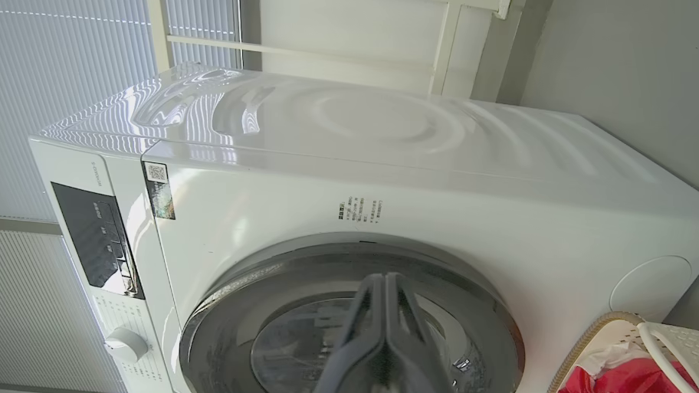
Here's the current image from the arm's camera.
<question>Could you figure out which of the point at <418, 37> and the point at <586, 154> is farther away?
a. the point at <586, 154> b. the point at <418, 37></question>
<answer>b</answer>
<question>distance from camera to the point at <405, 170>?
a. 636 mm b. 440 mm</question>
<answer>b</answer>
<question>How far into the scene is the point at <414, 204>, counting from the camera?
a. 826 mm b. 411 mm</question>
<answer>b</answer>
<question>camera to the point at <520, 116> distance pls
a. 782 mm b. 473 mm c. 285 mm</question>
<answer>a</answer>
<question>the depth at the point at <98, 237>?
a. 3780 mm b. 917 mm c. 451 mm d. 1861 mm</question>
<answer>c</answer>
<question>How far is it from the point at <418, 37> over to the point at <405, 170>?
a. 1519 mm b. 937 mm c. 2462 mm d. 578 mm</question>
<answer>b</answer>
